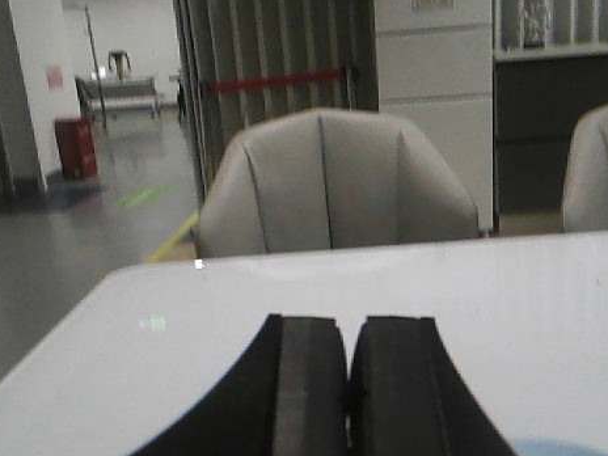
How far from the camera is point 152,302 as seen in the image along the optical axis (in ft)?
2.619

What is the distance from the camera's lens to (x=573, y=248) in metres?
0.844

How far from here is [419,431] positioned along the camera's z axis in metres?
0.082

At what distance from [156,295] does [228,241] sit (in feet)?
0.892

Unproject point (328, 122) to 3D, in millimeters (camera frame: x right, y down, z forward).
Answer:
(45, -196, 1188)

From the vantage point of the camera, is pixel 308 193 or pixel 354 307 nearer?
pixel 354 307

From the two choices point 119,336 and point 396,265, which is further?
point 396,265

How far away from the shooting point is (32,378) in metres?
0.630

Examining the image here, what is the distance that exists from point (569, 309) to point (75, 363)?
0.501m

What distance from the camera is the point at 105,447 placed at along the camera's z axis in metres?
0.504

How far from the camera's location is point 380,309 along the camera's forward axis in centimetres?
70.4

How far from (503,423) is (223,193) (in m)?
0.724

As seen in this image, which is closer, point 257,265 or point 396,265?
point 396,265

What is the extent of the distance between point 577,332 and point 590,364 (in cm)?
6.4

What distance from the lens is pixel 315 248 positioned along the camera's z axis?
116.3cm

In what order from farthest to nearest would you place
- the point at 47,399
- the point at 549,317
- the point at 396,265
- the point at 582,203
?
the point at 582,203, the point at 396,265, the point at 549,317, the point at 47,399

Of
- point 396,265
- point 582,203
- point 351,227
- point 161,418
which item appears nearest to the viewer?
point 161,418

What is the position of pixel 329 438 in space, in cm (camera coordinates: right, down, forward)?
(0.3, 2.7, 8.3)

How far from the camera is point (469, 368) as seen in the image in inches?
22.05

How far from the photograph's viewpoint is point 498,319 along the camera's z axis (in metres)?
0.652

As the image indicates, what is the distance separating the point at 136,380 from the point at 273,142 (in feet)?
2.112

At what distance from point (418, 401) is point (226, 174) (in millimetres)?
1062

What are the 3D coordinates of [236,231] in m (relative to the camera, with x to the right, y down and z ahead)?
(-0.113, 0.005, 1.090)
